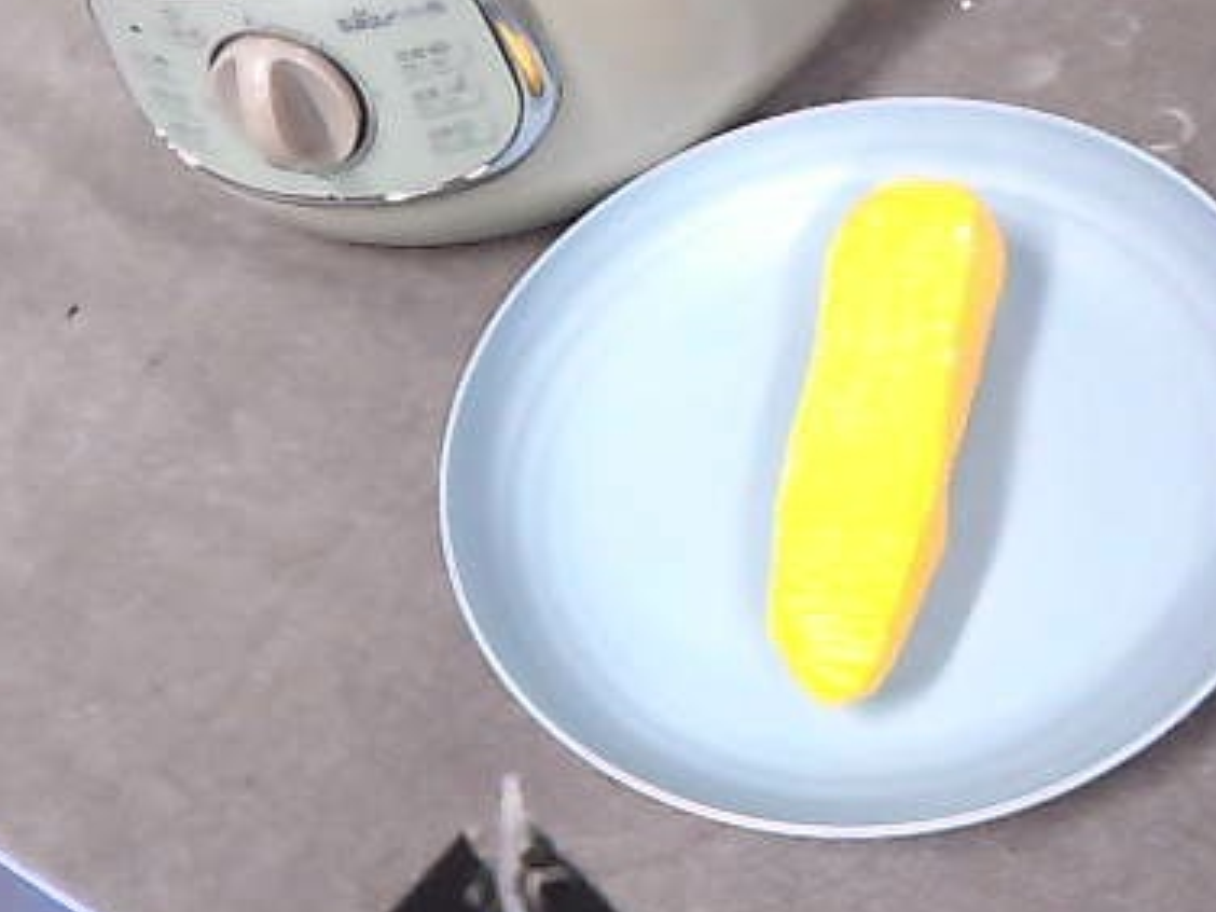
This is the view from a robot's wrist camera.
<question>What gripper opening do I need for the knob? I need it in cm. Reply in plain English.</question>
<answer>Best guess: 3.8 cm.</answer>
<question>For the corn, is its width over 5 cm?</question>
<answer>no</answer>
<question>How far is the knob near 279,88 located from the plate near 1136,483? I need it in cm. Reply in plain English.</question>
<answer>Around 22.3 cm, point to point.</answer>
